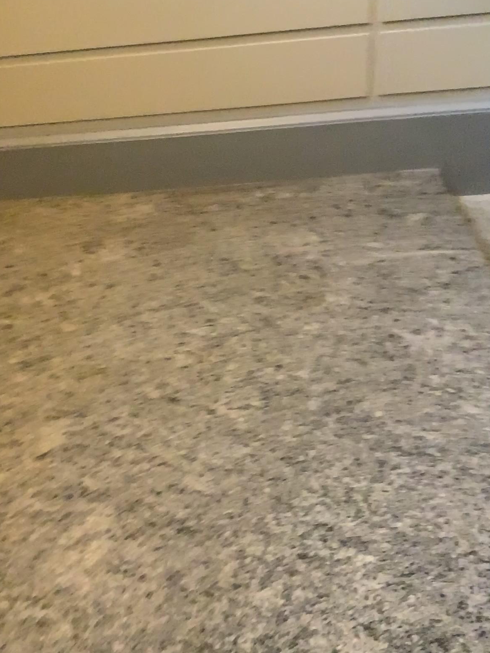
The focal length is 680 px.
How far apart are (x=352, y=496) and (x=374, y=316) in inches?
31.0

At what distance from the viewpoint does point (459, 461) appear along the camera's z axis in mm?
1758

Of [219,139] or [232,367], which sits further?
[219,139]

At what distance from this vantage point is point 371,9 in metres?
2.88

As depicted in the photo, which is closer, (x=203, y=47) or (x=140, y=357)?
(x=140, y=357)

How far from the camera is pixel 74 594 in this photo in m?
1.53

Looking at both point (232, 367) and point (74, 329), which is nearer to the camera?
point (232, 367)

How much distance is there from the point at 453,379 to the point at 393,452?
35 centimetres

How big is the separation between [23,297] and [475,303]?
5.45ft

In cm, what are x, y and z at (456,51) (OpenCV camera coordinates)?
(91, -119, 297)

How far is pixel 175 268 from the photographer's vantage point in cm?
268

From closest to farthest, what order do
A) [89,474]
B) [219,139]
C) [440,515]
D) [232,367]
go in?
1. [440,515]
2. [89,474]
3. [232,367]
4. [219,139]

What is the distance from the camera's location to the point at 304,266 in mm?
2614

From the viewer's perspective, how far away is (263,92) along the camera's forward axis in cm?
308

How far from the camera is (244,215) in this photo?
301 cm

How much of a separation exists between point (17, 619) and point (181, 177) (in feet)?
7.39

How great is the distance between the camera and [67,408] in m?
2.06

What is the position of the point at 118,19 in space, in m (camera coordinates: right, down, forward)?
(-0.54, -1.31, 2.90)

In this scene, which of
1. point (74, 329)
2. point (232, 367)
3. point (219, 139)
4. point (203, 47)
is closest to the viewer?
point (232, 367)

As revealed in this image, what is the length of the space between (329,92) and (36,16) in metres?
1.31

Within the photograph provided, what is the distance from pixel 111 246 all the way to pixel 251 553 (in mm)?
1665

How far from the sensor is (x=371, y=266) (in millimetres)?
2578

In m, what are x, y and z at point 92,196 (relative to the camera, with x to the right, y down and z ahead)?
(-0.74, -0.63, 3.29)
